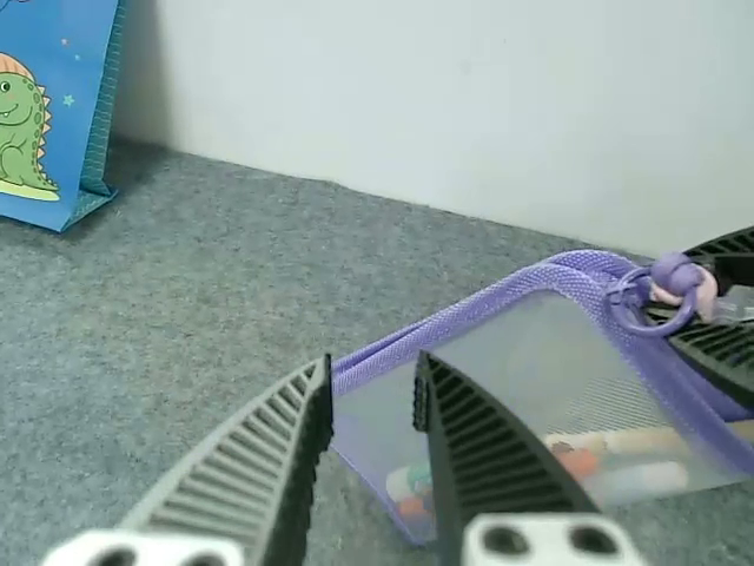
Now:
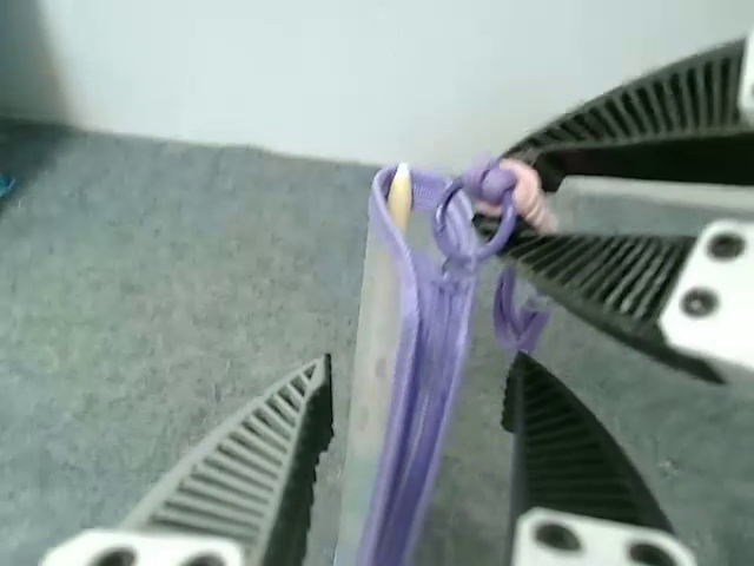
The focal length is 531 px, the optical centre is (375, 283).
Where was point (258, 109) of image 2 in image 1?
[341, 147]
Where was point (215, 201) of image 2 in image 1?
[291, 228]
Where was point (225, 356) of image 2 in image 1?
[286, 375]
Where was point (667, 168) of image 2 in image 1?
moved
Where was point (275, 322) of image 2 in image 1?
[335, 348]
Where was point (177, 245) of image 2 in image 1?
[253, 265]
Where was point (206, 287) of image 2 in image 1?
[275, 307]
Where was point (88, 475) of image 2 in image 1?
[150, 470]
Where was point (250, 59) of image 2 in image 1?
[340, 102]
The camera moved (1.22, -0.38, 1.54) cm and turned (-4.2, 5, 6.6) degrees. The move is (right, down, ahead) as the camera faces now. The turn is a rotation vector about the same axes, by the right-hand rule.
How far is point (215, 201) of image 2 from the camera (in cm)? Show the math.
In image 1: (291, 228)
Lens distortion: small
With the camera's turn undone = (291, 228) rotated by (4.2, -5, -6.6) degrees = (233, 200)
Parallax in x = 233 − 215 = 18 px
Pixels from centre = 233 − 375 = -142 px
Depth = (focal length × move right − pixels from centre × move ahead) / parallax = (531 × 1.22 − (-142) × 1.54) / 18 = (647.82 − (-218.68)) / 18 = 866.5 / 18 = 48.1 cm
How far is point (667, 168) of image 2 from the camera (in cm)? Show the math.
In image 1: it moved, so can't triangulate
Depth by eye ≈ 12.0 cm
